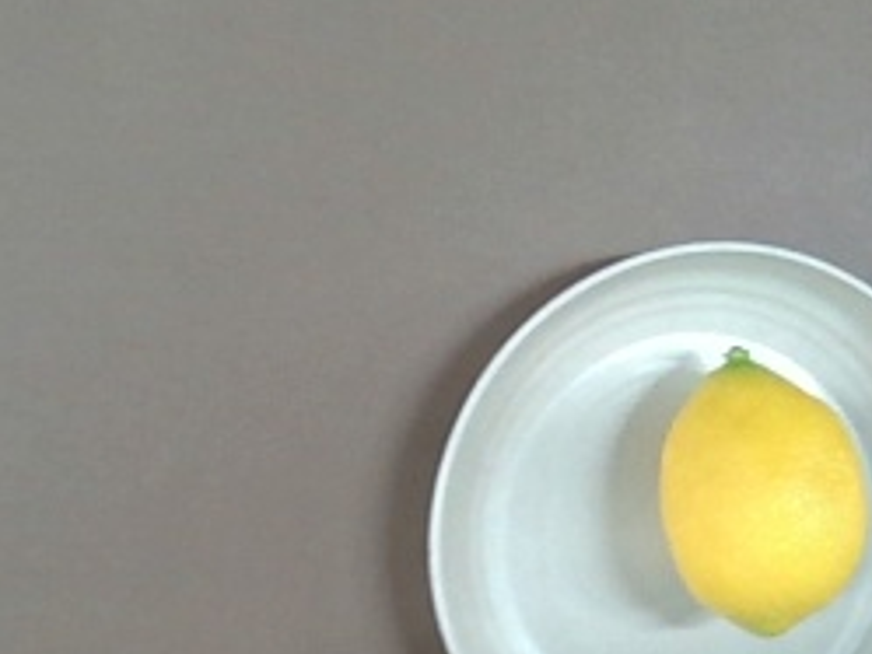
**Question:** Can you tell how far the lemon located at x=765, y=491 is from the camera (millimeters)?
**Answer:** 420 mm.

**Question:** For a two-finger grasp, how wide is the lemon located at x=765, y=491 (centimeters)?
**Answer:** About 7.2 cm across.

